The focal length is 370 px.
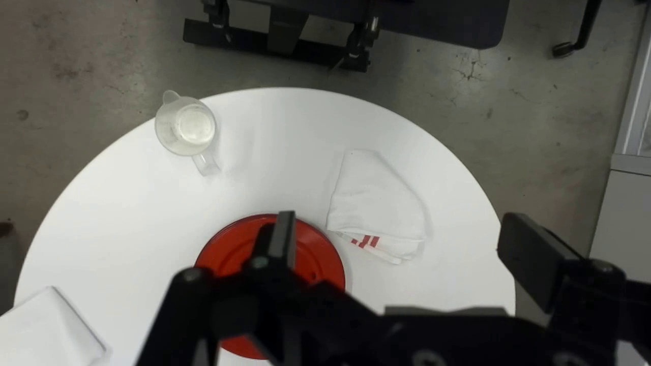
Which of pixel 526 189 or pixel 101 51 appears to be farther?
pixel 526 189

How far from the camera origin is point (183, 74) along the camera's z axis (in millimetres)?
1312

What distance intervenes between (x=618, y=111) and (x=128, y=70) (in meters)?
1.969

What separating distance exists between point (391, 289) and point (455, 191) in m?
0.220

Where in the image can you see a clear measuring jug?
(185, 127)

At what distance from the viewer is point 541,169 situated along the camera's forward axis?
160.6 centimetres

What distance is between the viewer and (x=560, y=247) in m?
0.130

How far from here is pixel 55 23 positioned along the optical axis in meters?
1.231

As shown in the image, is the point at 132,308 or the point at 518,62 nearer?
the point at 132,308

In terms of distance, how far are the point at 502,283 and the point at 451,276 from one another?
0.110m

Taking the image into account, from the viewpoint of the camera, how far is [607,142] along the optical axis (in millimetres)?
1626

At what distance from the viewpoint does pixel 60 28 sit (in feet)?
4.051

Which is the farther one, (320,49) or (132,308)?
(320,49)

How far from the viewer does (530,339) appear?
0.289ft

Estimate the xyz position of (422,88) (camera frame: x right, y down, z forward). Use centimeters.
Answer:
(39.0, -38.0, 147.9)

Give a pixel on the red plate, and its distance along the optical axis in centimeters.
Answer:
[325,249], 64.2 centimeters

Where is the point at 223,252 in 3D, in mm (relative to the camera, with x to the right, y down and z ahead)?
(-165, 112, 611)

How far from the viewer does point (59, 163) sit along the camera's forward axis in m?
1.293

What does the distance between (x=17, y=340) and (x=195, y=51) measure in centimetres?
100.7
